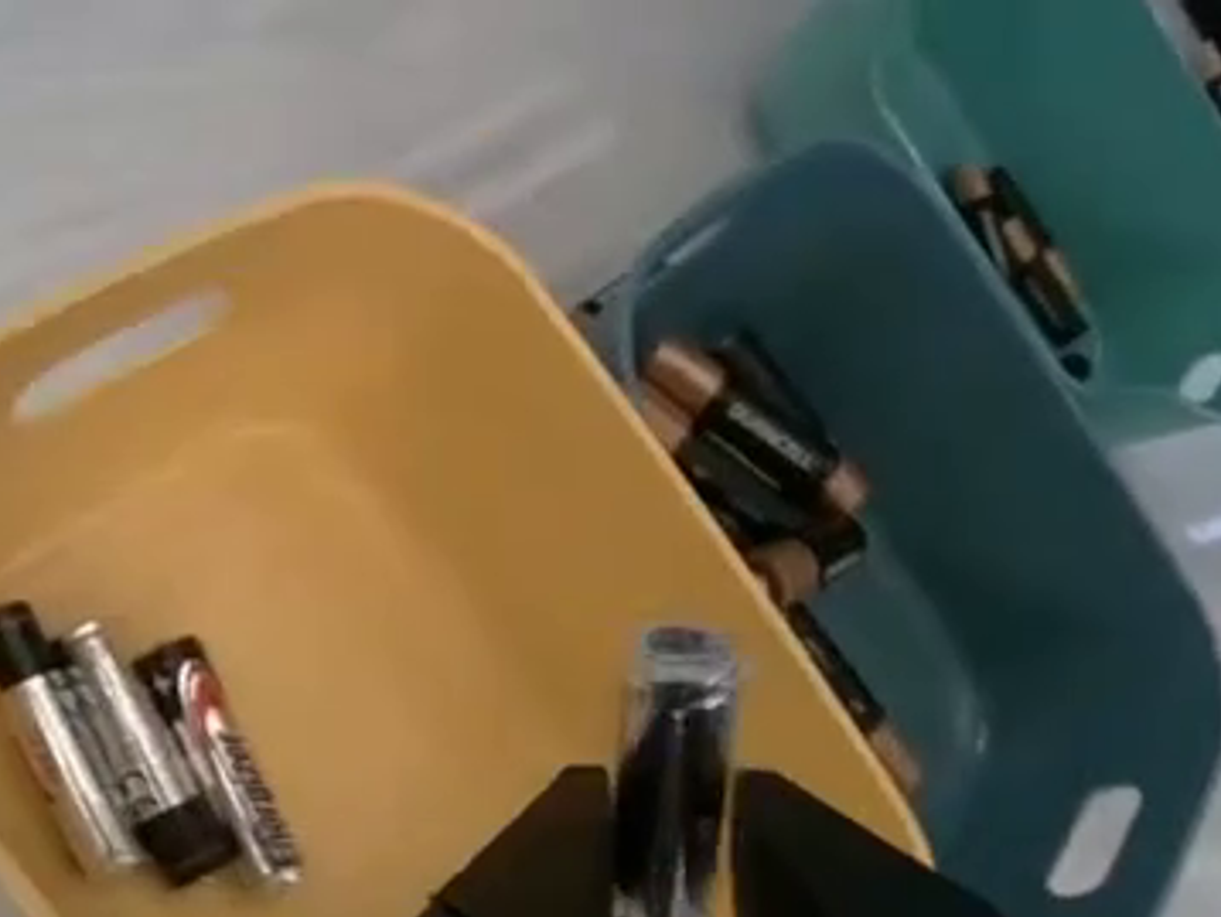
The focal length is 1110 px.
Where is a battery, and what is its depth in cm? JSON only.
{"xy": [179, 676], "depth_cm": 17.2}
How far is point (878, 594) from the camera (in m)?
0.272
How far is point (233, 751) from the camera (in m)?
0.174
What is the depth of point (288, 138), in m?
0.221
